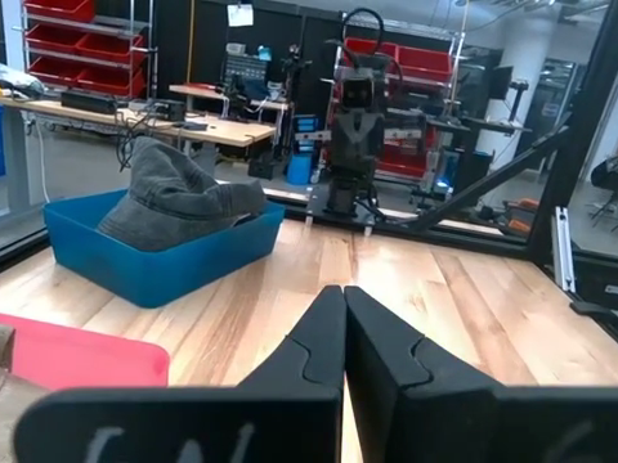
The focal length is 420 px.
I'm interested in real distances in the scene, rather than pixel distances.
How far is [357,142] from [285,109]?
4.169 metres

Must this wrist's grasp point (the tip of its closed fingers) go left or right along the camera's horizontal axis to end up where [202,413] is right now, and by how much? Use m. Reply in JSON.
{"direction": "left", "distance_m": 0.018}

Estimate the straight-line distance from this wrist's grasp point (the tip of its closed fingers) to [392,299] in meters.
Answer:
0.447

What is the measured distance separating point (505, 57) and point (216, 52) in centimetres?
319.8

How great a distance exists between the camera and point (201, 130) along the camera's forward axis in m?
2.066

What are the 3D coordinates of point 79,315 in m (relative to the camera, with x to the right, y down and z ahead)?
(-0.223, 0.082, 0.400)

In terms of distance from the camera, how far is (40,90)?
2281 mm

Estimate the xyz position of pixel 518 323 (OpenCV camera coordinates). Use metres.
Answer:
(0.267, 0.118, 0.530)

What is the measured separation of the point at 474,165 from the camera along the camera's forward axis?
4225 millimetres

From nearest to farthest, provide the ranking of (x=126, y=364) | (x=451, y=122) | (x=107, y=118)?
(x=126, y=364) < (x=107, y=118) < (x=451, y=122)

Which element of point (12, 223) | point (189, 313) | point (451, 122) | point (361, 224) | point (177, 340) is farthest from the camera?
point (451, 122)

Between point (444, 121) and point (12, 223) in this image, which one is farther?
point (444, 121)

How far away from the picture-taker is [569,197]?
72.0cm

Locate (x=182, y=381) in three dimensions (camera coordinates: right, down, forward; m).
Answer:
(-0.104, 0.124, 0.340)

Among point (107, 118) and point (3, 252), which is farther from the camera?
point (107, 118)

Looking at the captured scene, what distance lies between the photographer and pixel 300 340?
0.074 m

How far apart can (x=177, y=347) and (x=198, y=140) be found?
67.64 inches

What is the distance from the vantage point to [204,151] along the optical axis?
2.290m

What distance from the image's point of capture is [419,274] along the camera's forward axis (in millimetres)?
628

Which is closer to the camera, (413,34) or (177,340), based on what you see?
(177,340)

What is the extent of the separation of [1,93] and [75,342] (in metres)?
2.431

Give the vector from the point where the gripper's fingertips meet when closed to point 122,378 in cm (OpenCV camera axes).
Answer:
(-13.5, 8.0, 16.9)

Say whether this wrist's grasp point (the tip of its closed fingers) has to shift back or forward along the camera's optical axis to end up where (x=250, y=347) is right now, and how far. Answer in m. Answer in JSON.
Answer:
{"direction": "forward", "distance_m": 0.287}

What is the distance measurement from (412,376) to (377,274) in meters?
0.551

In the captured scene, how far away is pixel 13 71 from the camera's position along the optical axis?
2.424m

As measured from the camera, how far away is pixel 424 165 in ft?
14.819

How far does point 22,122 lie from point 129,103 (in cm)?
75.5
